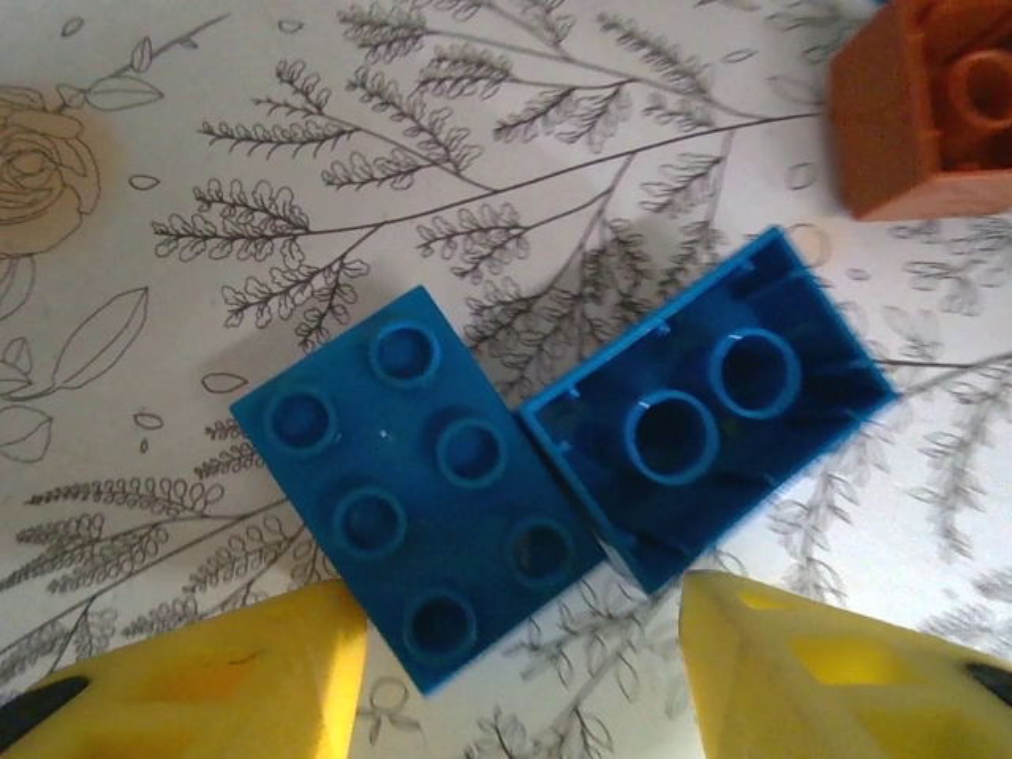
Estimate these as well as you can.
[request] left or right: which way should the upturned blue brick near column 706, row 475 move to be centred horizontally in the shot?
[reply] left
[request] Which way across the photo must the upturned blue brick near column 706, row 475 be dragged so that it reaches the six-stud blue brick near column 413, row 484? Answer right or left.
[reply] left
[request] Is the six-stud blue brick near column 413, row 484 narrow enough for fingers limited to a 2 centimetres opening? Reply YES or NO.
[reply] NO
